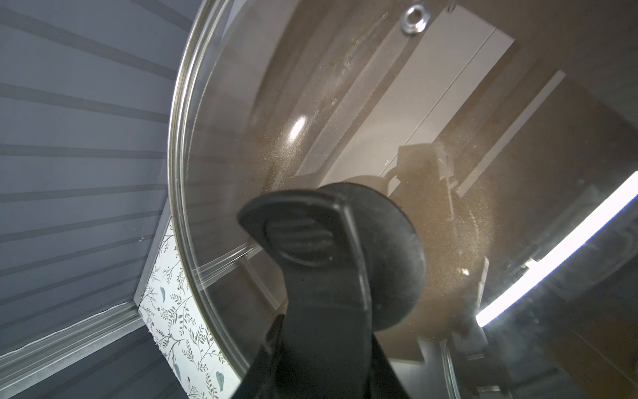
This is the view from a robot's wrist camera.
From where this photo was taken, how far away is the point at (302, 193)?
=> 0.058 m.
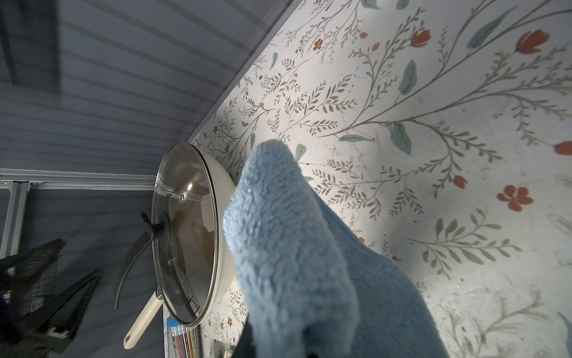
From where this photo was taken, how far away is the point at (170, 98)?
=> 0.486 m.
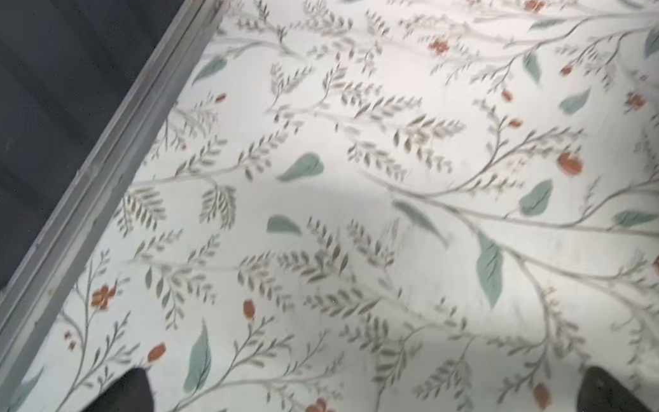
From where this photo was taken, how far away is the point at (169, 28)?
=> 0.415 m.
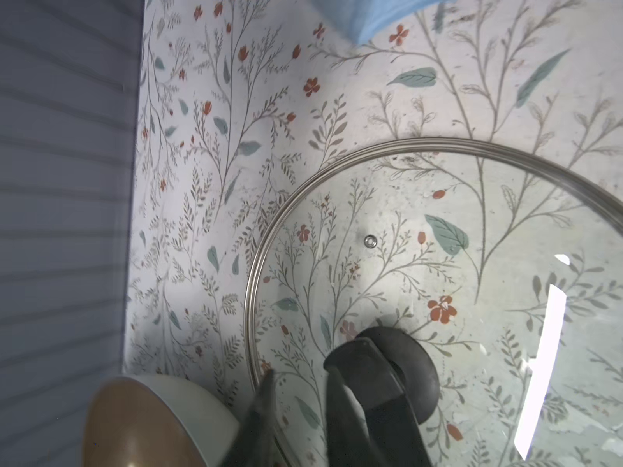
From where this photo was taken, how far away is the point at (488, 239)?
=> 0.177 m.
